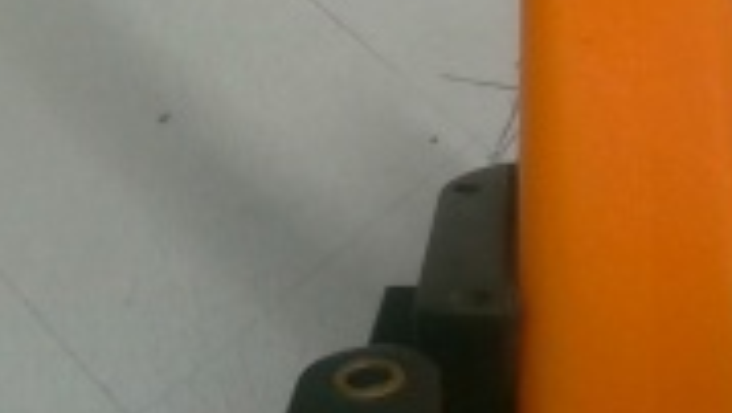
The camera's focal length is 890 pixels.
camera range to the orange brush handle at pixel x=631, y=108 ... 8 centimetres
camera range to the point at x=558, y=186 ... 8 centimetres
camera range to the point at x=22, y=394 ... 18 centimetres
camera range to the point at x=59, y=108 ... 21 centimetres
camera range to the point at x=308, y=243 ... 19 centimetres
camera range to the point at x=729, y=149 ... 8 centimetres
